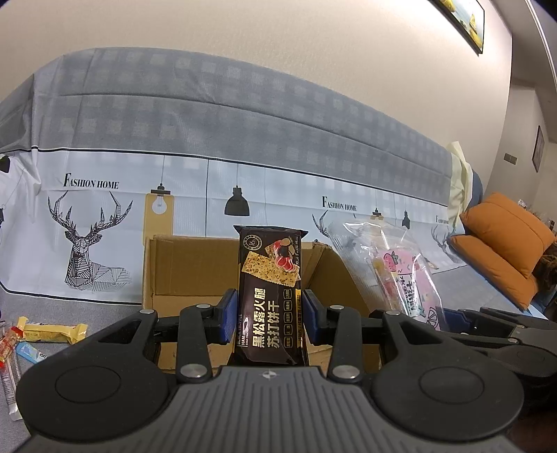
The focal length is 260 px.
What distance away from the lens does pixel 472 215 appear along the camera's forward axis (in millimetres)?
1062

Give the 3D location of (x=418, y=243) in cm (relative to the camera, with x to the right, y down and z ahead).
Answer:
(55.5, 3.8, 86.9)

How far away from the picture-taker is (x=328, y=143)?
0.68m

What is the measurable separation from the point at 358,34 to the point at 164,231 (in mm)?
922

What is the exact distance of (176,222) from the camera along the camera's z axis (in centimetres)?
50.5

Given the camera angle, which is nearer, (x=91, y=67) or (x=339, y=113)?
(x=91, y=67)

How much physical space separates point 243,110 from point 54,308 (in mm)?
562

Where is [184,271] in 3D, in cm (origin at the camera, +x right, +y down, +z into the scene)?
(-12.6, 5.5, 35.9)

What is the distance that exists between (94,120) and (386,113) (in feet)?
3.20

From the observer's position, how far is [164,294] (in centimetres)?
36.4

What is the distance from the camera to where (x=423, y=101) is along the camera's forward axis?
91.2cm

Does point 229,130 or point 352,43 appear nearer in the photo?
point 229,130

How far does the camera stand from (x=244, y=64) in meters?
0.54

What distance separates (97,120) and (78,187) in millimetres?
152

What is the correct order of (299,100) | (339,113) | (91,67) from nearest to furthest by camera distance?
1. (91,67)
2. (299,100)
3. (339,113)

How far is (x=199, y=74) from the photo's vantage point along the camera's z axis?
1.639 feet

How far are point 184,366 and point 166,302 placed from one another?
0.33m

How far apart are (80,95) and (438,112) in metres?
1.39

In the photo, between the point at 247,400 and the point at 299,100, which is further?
the point at 299,100

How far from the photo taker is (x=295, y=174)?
647 millimetres

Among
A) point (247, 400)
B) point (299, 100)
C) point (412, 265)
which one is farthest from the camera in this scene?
point (299, 100)

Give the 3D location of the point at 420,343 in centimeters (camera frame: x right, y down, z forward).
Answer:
(5.3, 3.9, 7.6)

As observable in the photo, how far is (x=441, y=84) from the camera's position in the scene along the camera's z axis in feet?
3.00
